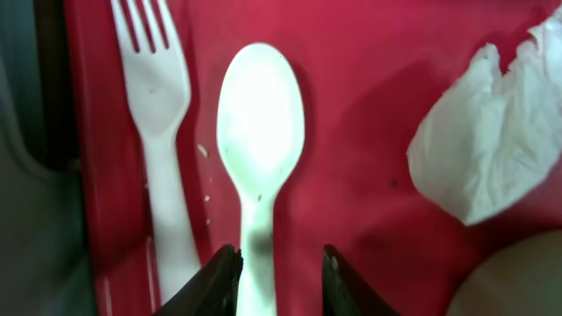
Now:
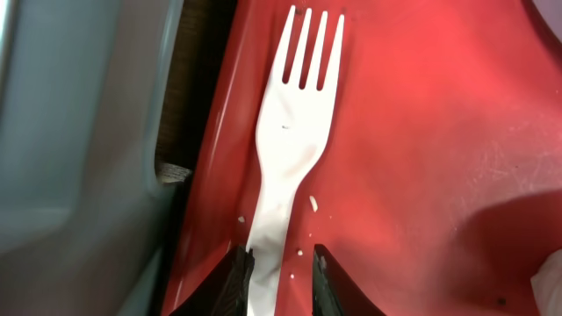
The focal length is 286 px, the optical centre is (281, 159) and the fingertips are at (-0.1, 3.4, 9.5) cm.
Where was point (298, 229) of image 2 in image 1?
[197, 177]
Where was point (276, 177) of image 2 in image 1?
[156, 137]
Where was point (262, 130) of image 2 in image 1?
[133, 102]
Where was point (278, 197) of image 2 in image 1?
[164, 153]
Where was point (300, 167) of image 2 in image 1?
[173, 119]
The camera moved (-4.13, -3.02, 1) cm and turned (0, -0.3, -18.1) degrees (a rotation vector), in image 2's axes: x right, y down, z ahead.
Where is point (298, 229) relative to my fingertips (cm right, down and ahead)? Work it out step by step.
In image 1: (197, 177)
Lens distortion: small
Without the rotation = (197, 177) rotated by (0, 0.3, 18.1) degrees = (197, 150)
Parallax in x = 197 − 298 = -101 px
Pixels from centre = 197 − 281 = -84 px
Depth = (focal length × move right − pixels from centre × move ahead) ÷ parallax = (286 × (-4.13) − (-84) × 1) ÷ (-101) = (-1181.18 − (-84)) ÷ (-101) = -1097.18 ÷ (-101) = 10.9 cm
Right of the camera = (x − centre x) × depth ÷ focal length = (298 − 281) × 10.9 ÷ 286 = 0.6 cm
Down from the camera = (y − centre y) × depth ÷ focal length = (229 − 159) × 10.9 ÷ 286 = 2.7 cm
From the fingertips = (right, down, depth) − fingertips = (0.6, 2.7, 10.9) − (-0.1, 3.4, 9.5) = (0.7, -0.7, 1.4) cm
If I closed now, would that point be between the fingertips? no
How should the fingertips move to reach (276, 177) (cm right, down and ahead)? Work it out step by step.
In image 1: (156, 137)
Lens distortion: small
Without the rotation = (156, 137) rotated by (0, 0.3, 18.1) degrees = (171, 100)
Parallax in x = 171 − 276 = -105 px
Pixels from centre = 171 − 281 = -110 px
Depth = (focal length × move right − pixels from centre × move ahead) ÷ parallax = (286 × (-4.13) − (-110) × 1) ÷ (-105) = (-1181.18 − (-110)) ÷ (-105) = -1071.18 ÷ (-105) = 10.2 cm
Right of the camera = (x − centre x) × depth ÷ focal length = (276 − 281) × 10.2 ÷ 286 = -0.2 cm
Down from the camera = (y − centre y) × depth ÷ focal length = (177 − 159) × 10.2 ÷ 286 = 0.6 cm
From the fingertips = (right, down, depth) − fingertips = (-0.2, 0.6, 10.2) − (-0.1, 3.4, 9.5) = (-0.1, -2.8, 0.7) cm
If I closed now, would that point be between the fingertips? no
